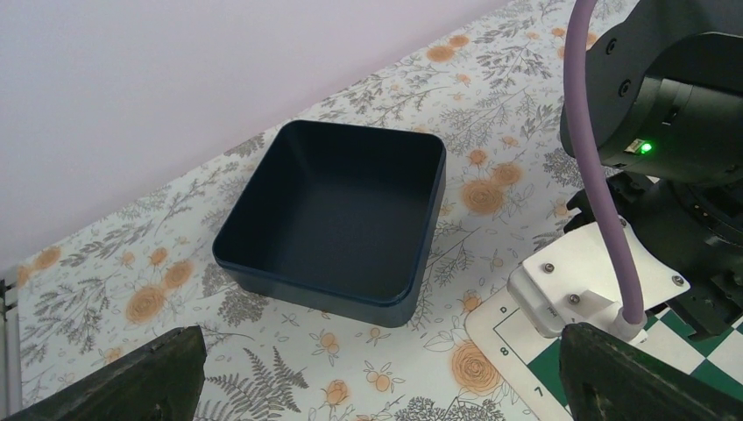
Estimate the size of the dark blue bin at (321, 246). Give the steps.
Physical size ≈ 19.3 cm
Opposite edges: (306, 306), (352, 125)
Size in the image = √((352 − 306)² + (306 − 125)²) = 187 px
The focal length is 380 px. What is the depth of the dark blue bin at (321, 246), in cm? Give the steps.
Distance = focal length × physical size ÷ size in the image = 380 × 19.3 ÷ 187 = 39.2 cm
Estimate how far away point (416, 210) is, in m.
0.401
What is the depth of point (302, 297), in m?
0.333
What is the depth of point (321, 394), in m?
0.311
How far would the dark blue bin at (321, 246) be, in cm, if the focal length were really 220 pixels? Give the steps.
Distance = focal length × physical size ÷ size in the image = 220 × 19.3 ÷ 187 = 22.7 cm
